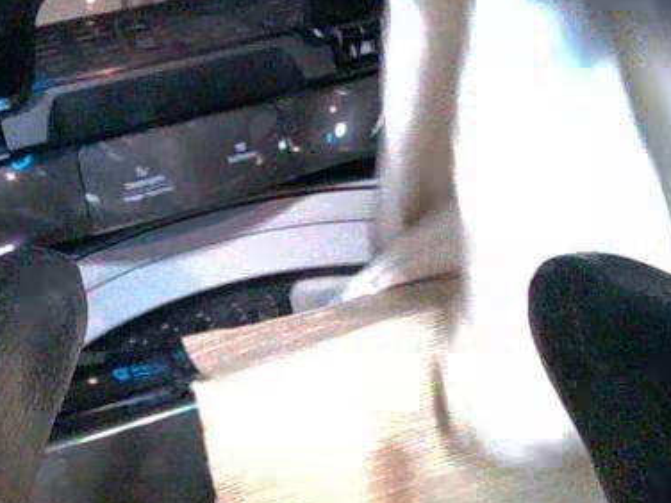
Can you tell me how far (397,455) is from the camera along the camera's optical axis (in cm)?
21.8

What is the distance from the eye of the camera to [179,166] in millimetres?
590

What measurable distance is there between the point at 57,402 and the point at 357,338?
0.128 meters

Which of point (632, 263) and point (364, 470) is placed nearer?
point (632, 263)

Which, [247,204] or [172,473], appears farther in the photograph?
[247,204]

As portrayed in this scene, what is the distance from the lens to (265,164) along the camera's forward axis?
2.053 ft

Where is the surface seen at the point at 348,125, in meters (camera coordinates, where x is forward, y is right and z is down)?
(0.646, 0.011, -0.111)

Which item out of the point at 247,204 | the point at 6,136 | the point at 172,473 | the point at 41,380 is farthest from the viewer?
the point at 247,204

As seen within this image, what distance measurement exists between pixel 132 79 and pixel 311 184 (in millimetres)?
199

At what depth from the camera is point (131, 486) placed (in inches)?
7.66

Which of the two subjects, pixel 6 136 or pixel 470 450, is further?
pixel 6 136

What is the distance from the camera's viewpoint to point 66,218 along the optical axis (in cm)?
55.4

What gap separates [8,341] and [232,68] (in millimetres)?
539

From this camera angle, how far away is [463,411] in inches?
8.79

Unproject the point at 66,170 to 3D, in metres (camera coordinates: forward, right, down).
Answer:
(0.546, -0.210, -0.062)

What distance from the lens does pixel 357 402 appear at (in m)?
0.212

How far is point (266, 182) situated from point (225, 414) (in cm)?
44.4

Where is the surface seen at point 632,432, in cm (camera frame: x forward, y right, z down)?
(8.5, 3.2, 2.0)

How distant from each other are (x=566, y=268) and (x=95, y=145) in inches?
20.15

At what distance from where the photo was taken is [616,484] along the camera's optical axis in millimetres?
89

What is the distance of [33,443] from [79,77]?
1.666 ft

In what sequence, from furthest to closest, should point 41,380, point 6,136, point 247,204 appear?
1. point 247,204
2. point 6,136
3. point 41,380

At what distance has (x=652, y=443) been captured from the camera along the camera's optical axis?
80 mm
